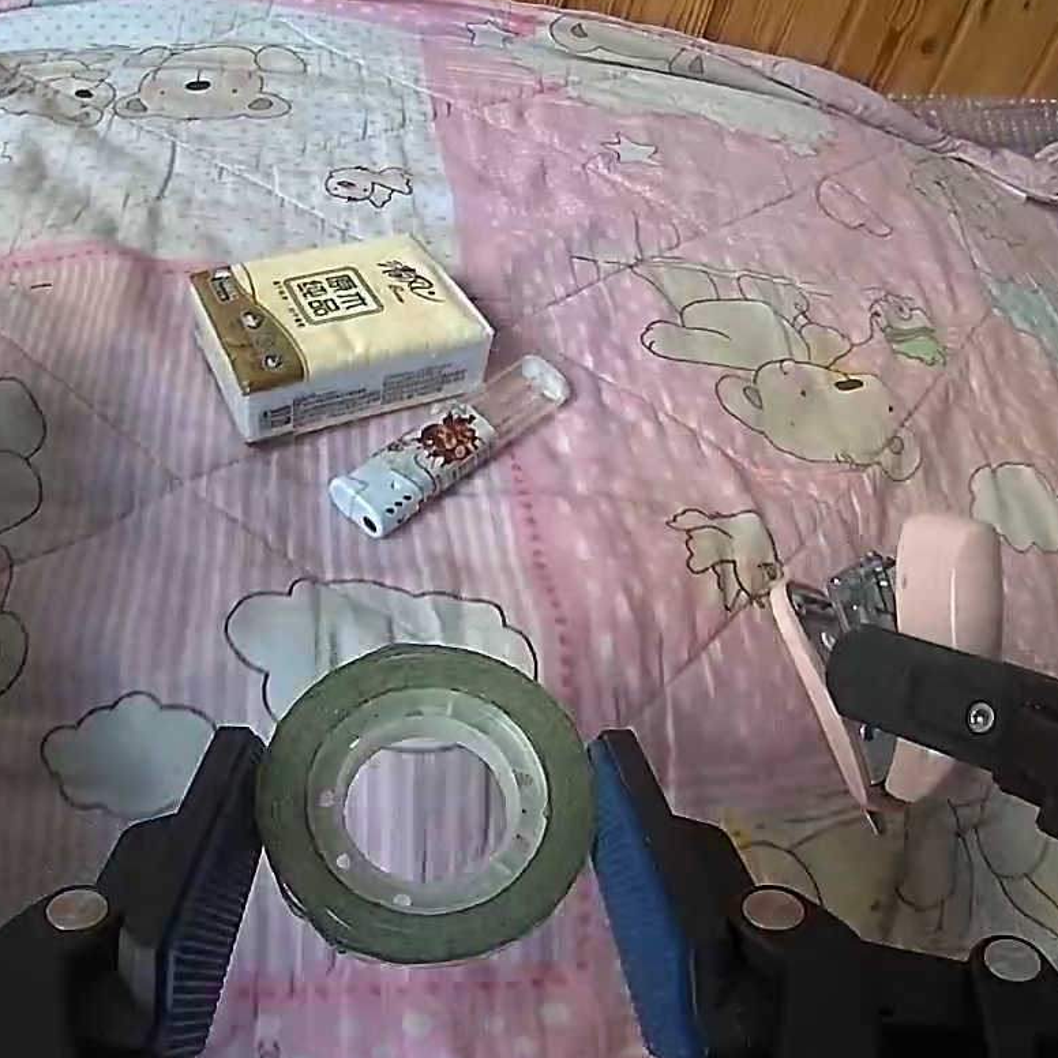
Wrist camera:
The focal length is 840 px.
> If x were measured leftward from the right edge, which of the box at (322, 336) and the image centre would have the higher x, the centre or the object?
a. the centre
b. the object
b.
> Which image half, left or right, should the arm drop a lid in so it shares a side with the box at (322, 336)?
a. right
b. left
b.
